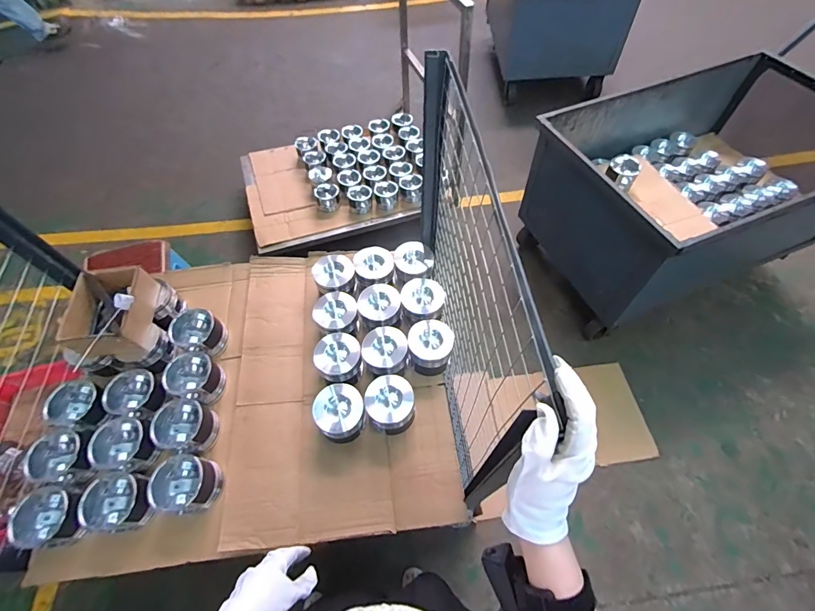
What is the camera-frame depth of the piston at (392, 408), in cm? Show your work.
Edges: (389, 374), (389, 434)
True size across the line of sight ≈ 14.2 cm
Size in the image = 434 - 374 = 60 px
Focal length ≈ 390 px
Depth = focal length * true size / size in the image = 390 * 14.2 / 60 = 92.3 cm
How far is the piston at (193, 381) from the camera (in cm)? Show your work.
Edges: (161, 378), (226, 378)
True size across the line of sight ≈ 16.1 cm
Size in the image = 226 - 161 = 65 px
Depth = focal length * true size / size in the image = 390 * 16.1 / 65 = 96.6 cm
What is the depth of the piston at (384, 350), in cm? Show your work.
Edges: (384, 326), (384, 374)
True size across the line of sight ≈ 12.3 cm
Size in the image = 374 - 326 = 48 px
Depth = focal length * true size / size in the image = 390 * 12.3 / 48 = 99.9 cm
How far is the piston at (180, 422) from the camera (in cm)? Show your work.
Edges: (149, 426), (219, 426)
True size across the line of sight ≈ 16.4 cm
Size in the image = 219 - 149 = 70 px
Depth = focal length * true size / size in the image = 390 * 16.4 / 70 = 91.4 cm
